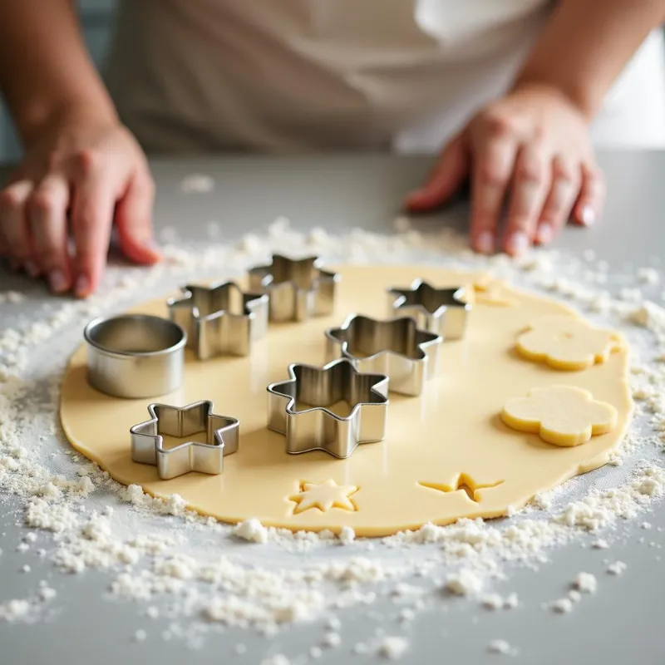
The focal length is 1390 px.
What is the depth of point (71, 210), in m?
0.927
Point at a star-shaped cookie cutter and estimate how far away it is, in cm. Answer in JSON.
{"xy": [320, 416], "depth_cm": 72.2}
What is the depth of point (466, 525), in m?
0.677
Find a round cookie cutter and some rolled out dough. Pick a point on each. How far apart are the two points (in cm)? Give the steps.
Round cookie cutter: pixel (135, 355), depth ≈ 76.0 cm
Rolled out dough: pixel (385, 474), depth ≈ 71.3 cm
Offset across the image ≈ 14.8 cm
Depth offset = 76.0 − 71.3 = 4.7 cm
Straight-line distance = √(offset across the image² + depth offset²) = √(14.8² + 4.7²) = 15.5 cm
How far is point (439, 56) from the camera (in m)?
1.096
